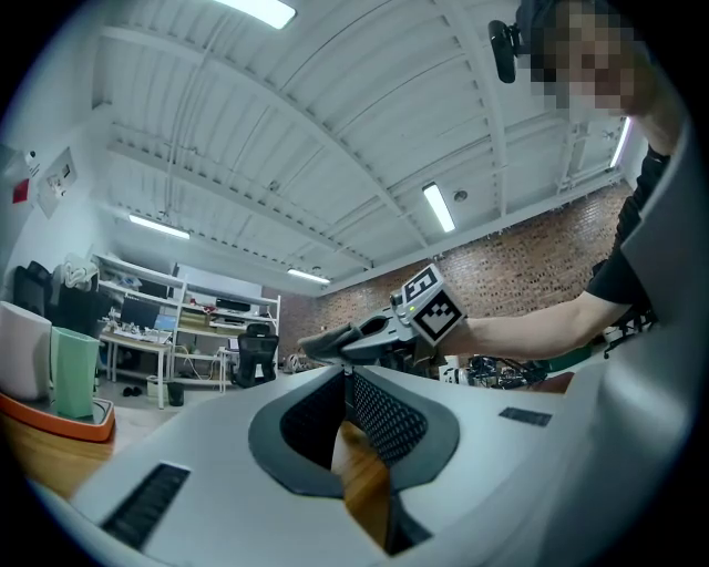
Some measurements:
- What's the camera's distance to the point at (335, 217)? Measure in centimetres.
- I'd say 278.6 centimetres.
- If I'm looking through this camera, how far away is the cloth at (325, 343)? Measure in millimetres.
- Roughly 260 millimetres.
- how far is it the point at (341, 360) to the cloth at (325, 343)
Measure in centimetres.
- It's about 4.0 centimetres.
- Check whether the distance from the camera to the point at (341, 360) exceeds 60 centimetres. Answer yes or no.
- no
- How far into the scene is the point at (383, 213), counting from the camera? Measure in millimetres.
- Looks like 2732 millimetres.
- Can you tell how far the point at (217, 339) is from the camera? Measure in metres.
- Somewhere near 2.740 metres.
